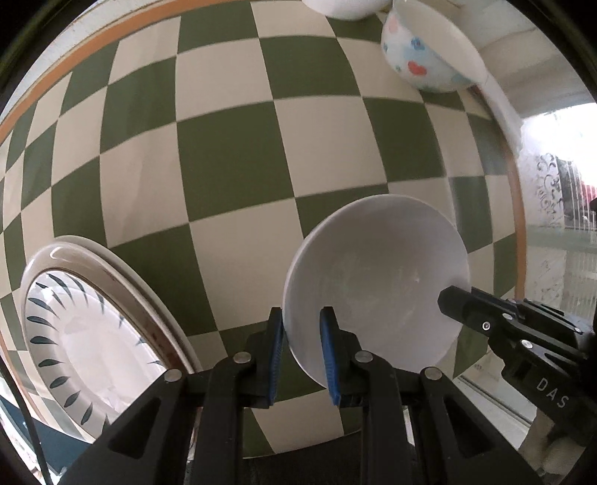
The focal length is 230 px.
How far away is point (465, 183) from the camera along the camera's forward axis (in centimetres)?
16.9

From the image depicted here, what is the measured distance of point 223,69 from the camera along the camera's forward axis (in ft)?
0.399

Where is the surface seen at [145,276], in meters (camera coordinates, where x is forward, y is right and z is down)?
(0.126, -0.103, 0.016)

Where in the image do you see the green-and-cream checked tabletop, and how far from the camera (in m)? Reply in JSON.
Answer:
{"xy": [231, 149], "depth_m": 0.130}

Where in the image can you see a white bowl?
[373, 283]

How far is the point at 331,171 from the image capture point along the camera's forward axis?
14.4 centimetres

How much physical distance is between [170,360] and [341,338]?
95 millimetres

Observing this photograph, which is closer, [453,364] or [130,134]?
[130,134]

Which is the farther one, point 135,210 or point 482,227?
point 482,227

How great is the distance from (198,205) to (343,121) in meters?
0.114

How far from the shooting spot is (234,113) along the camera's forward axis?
0.128m

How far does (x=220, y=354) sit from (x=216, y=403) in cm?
10.1

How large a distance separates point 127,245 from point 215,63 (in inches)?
5.77

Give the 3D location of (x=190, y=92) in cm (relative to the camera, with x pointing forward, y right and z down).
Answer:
(11.9, -7.8, -11.2)

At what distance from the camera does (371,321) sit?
0.145 metres

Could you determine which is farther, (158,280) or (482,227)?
(482,227)

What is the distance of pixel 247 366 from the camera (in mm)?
69

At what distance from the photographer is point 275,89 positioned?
0.131 metres

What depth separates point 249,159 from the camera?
133 mm
